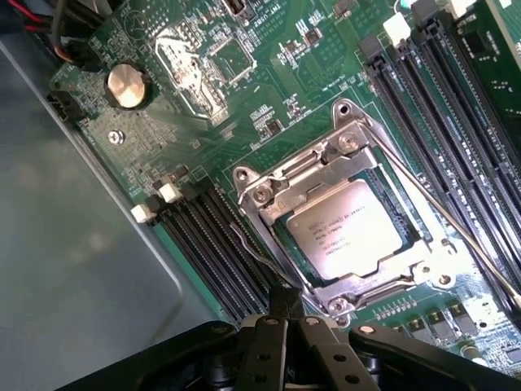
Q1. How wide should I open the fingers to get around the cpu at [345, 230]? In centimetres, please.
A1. 4 centimetres

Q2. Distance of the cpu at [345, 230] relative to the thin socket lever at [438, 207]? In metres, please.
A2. 0.04 metres

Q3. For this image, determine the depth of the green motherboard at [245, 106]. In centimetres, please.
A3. 15 centimetres

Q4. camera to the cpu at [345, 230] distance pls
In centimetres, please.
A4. 15 centimetres

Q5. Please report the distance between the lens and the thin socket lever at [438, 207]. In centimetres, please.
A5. 14 centimetres

